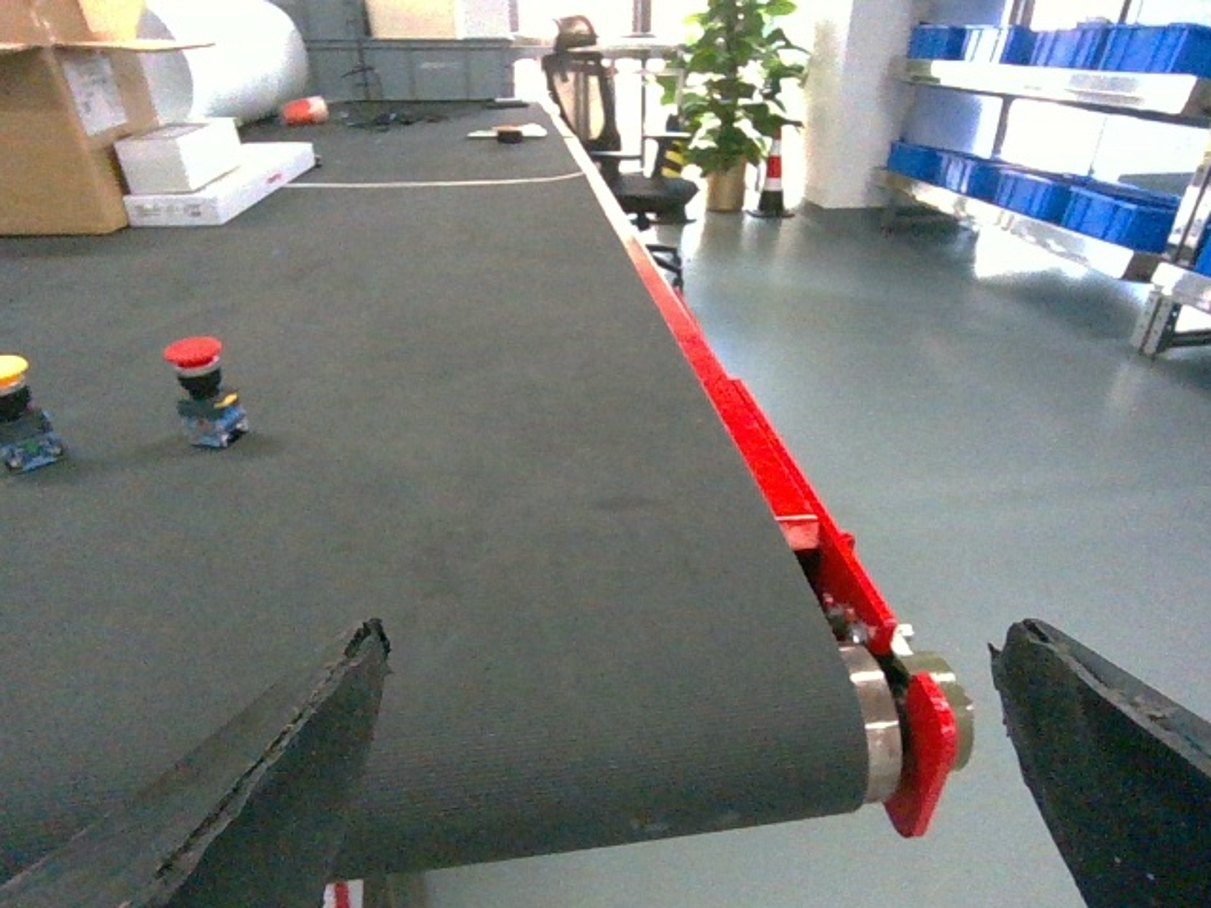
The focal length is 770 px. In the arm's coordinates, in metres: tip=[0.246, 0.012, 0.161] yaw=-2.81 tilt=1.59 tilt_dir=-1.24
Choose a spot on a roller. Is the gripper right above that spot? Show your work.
Roller: pixel (875, 729)
Where the gripper would land: below the image
Gap right in the image ≈ 0.121 m
Gap up in the image ≈ 0.201 m
Image right, in the arm's axes = (cos(yaw), sin(yaw)) = (cos(-2.81), sin(-2.81)) = (-0.946, -0.326)
Image up, in the arm's axes = (-sin(yaw), cos(yaw)) = (0.326, -0.946)
Move = gap right * image right + gap up * image up = 0.121 * (-0.946, -0.326) + 0.201 * (0.326, -0.946) = (-0.049, -0.230) m
New position = tip + move = (0.246, 0.012) + (-0.049, -0.230) = (0.197, -0.218) m
Distance to move = sqrt((-0.049)^2 + (-0.230)^2) = 0.235 m
Lined up (within 0.02 m)? 0.235 >= 0.02, so no
